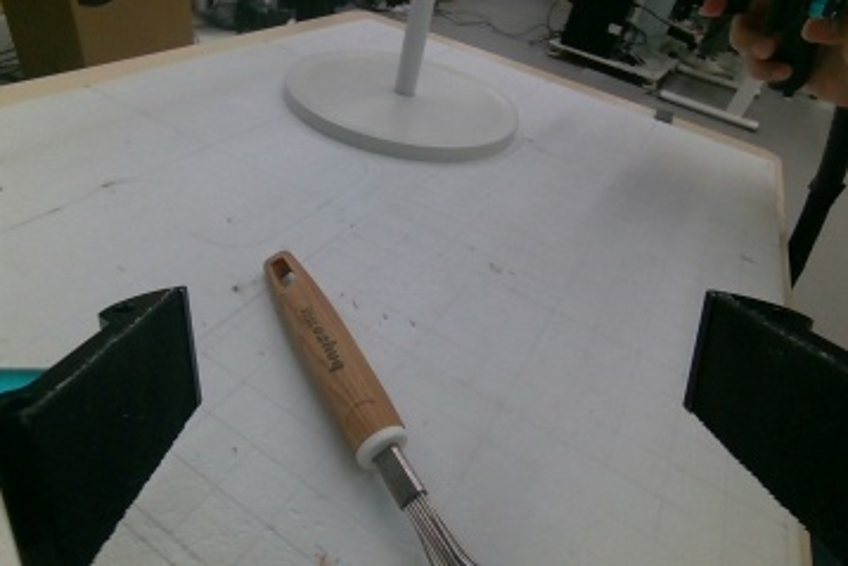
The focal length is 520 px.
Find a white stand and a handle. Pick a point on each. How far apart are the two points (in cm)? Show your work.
White stand: at (444, 119), depth ≈ 43.0 cm
Handle: at (358, 403), depth ≈ 19.0 cm
Offset across the image ≈ 19.0 cm
Depth offset = 43.0 - 19.0 = 24.0 cm
Total distance = sqrt(offset across the image^2 + depth offset^2) = sqrt(19.0^2 + 24.0^2) = 30.6 cm
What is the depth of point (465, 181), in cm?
37.9
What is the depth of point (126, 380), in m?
0.072
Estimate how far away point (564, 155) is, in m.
0.444
